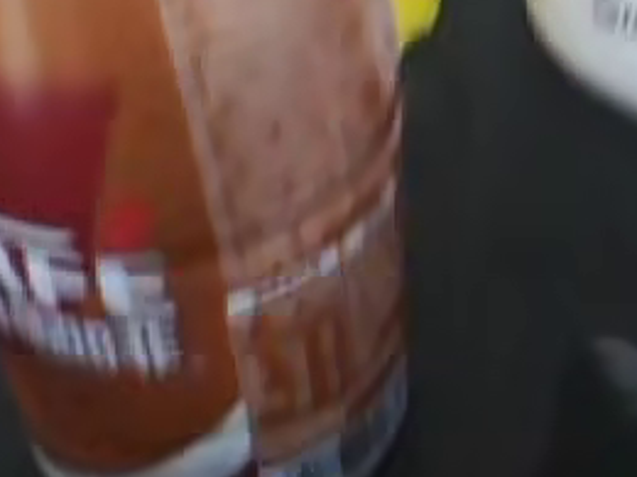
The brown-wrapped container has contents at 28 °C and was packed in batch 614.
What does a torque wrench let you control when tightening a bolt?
How much turning force is applied
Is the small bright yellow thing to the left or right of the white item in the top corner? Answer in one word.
Left
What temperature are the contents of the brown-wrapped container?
The contents are at 28 °C.
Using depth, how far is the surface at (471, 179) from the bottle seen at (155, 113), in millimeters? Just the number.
103
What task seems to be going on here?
The camera seems to be close to a brown-labelled container, perhaps to pick it up, but the task isn't clear from this photo.
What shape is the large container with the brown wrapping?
Roughly cylindrical
